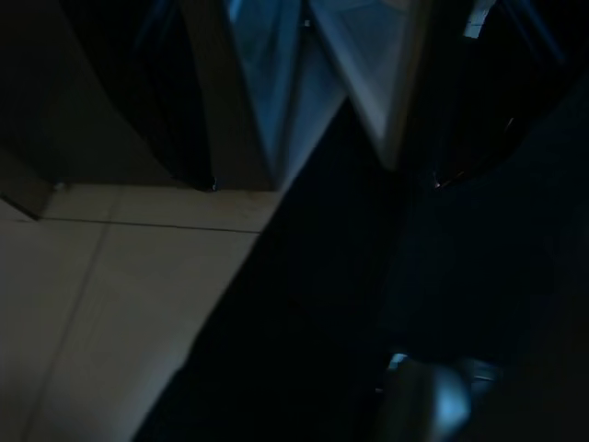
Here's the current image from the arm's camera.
[INFO] true distance the spot at pixel (140, 115) to the spot at pixel (460, 164): 3.1 inches.
[INFO] the spot at pixel (162, 149) depth value: 3.6 inches.
[INFO] the spot at pixel (135, 77)/the spot at pixel (460, 164) closer to camera: The spot at pixel (135, 77).
[INFO] the spot at pixel (476, 166) depth estimate: 3.8 inches.
